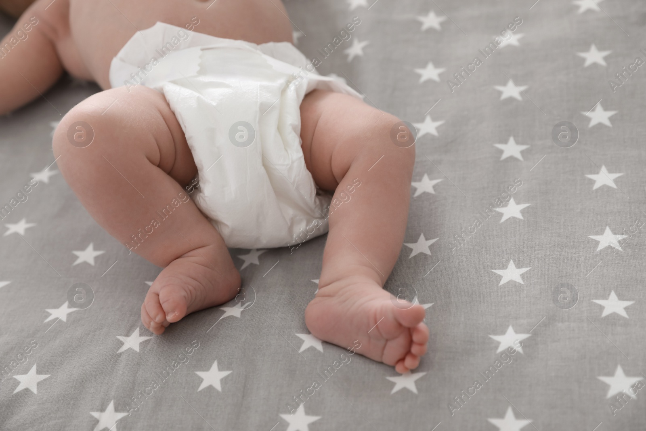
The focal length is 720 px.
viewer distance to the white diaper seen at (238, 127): 47.2 centimetres.
